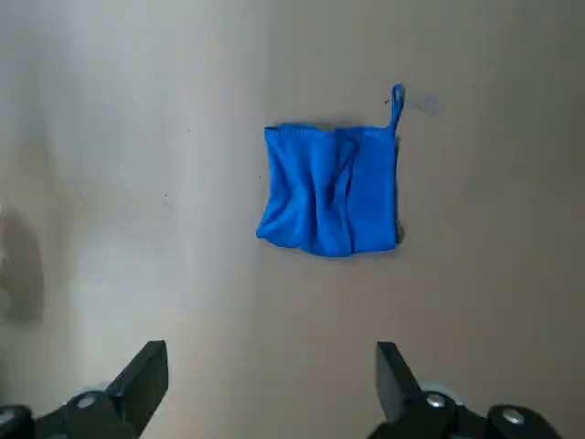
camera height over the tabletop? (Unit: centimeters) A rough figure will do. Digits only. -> 41
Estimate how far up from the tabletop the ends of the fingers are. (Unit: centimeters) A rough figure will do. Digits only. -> 28
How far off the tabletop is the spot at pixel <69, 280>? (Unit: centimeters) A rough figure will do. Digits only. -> 0
